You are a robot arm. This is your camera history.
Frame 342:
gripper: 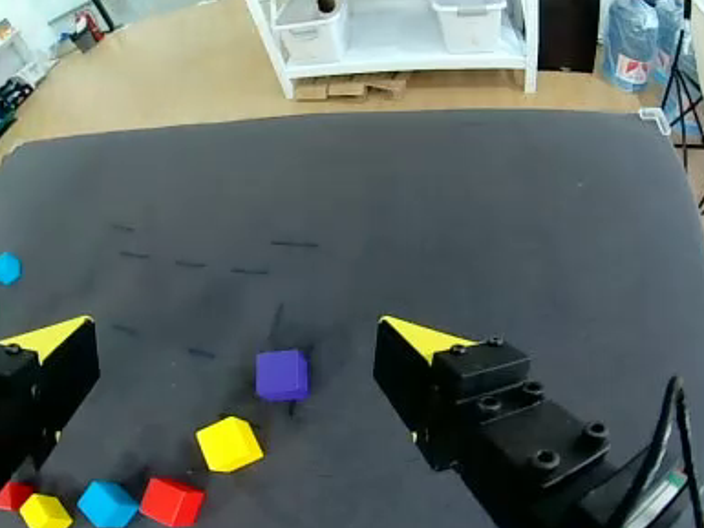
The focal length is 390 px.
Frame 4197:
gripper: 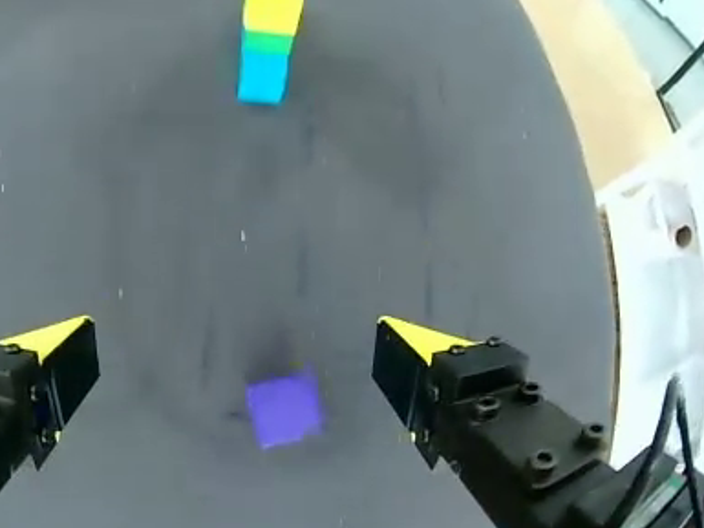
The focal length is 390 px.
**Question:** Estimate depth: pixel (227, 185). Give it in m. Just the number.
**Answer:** 0.22

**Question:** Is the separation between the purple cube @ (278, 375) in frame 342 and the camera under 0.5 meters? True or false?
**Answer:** True.

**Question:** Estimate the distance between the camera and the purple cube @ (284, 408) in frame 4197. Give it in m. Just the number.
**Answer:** 0.17

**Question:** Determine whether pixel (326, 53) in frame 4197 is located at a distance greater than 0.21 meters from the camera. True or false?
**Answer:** True.

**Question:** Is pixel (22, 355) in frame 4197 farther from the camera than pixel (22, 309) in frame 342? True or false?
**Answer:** False.

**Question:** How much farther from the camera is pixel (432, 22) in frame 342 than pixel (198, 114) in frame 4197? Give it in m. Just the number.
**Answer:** 1.28

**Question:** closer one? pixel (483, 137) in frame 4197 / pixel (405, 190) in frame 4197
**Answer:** pixel (405, 190) in frame 4197

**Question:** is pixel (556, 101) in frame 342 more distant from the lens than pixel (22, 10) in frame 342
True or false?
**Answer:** False.

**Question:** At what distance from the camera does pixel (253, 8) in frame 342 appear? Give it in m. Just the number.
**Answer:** 1.27

